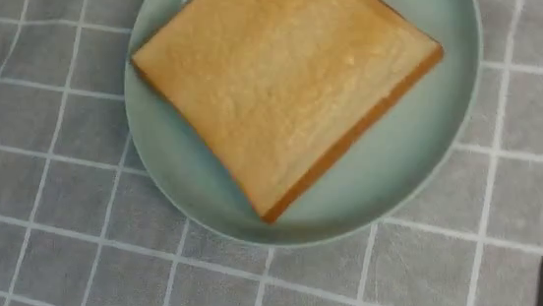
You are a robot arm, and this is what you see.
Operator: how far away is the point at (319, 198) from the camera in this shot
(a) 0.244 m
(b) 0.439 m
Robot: b
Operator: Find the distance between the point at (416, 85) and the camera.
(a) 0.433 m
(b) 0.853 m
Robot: a
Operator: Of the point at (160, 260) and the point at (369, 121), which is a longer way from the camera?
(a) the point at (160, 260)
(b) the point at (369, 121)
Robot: a
